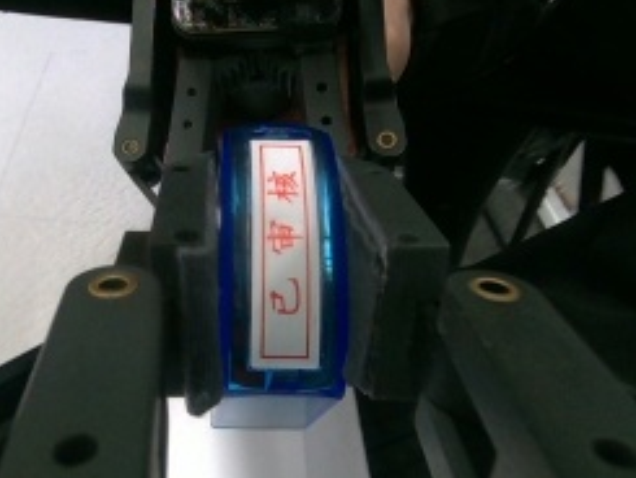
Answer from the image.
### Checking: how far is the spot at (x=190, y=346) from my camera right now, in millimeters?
Approximately 86mm.

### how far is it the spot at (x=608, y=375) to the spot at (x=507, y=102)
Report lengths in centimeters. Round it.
Approximately 35cm.

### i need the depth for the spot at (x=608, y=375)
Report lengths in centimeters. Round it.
Approximately 7cm.

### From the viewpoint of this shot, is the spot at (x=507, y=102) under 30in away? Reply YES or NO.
YES.

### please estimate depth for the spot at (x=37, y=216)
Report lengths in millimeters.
Approximately 306mm.

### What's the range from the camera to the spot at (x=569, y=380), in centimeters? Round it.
Approximately 7cm.

